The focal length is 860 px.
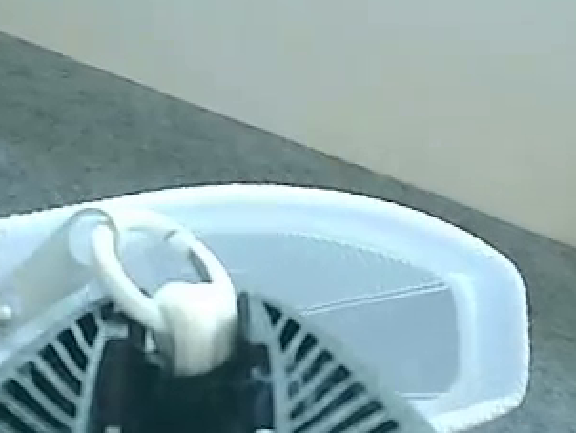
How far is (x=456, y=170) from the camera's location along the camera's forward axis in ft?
1.852

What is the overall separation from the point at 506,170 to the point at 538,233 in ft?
0.176

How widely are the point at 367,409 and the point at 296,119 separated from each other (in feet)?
1.504

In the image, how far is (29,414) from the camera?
96mm

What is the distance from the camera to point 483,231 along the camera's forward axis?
557 mm

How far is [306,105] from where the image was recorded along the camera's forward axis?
1.781 feet

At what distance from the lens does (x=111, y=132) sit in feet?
1.580

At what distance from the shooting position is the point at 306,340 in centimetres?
10.9

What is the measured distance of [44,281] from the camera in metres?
0.137

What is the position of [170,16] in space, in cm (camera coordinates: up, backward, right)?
(12.2, -51.2, -7.1)

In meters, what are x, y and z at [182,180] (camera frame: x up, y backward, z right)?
(0.020, -0.470, -0.058)

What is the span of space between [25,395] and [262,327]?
3.0 cm

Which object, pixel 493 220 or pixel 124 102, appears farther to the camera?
pixel 493 220

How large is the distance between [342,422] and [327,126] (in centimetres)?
46.2

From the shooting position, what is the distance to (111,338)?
4.36 inches

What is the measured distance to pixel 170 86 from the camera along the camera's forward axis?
540 millimetres

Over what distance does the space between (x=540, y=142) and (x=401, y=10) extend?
5.02 inches

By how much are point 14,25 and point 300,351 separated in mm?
470

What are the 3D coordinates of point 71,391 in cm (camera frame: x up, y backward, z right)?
(-2.1, -10.2, -2.5)
